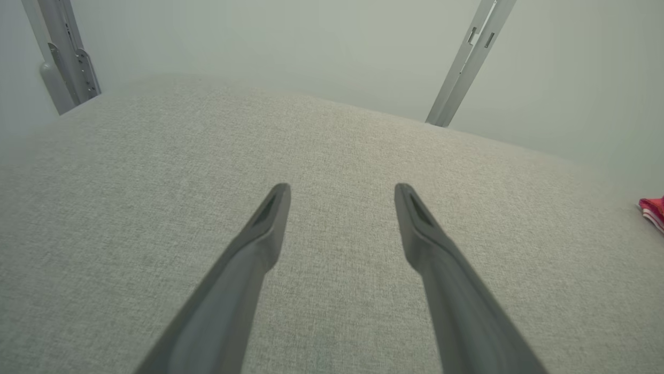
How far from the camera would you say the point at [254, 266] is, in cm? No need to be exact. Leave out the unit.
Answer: 7
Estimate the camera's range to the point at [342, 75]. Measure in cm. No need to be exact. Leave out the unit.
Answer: 68
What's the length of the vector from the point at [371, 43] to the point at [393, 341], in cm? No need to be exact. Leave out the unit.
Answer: 64
